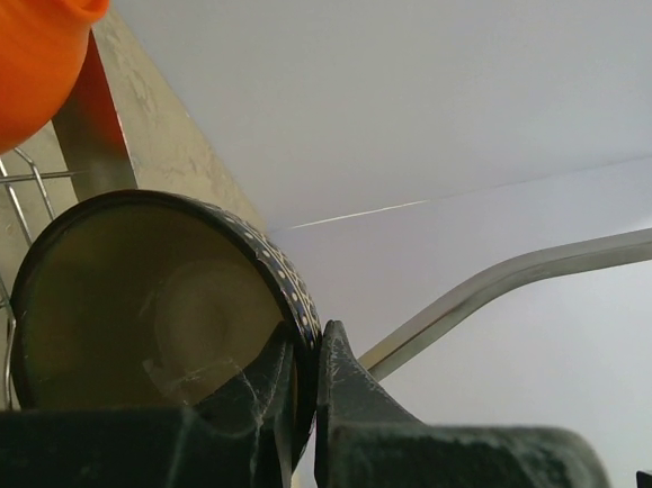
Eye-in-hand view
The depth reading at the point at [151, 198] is thirteen centimetres.
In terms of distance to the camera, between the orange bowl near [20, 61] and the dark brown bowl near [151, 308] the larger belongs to the dark brown bowl.
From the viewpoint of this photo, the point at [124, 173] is twenty centimetres away.
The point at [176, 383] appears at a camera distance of sixteen centimetres.
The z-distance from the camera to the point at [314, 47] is fifty centimetres.
